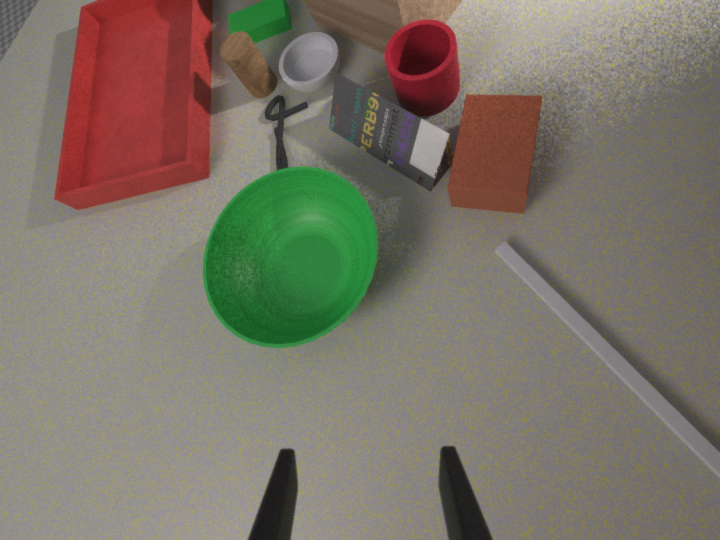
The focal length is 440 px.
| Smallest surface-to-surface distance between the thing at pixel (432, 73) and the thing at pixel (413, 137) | 18 millimeters |
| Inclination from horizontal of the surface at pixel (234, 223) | 65° |
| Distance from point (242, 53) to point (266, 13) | 94 millimeters |
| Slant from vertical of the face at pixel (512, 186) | 90° |
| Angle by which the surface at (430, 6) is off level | 90° |
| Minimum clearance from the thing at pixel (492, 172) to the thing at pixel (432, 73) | 22 millimeters |
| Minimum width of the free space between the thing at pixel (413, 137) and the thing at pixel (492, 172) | 5 millimeters |
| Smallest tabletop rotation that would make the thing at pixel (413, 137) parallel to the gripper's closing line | 41° |
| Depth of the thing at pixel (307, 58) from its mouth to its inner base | 14 millimeters |
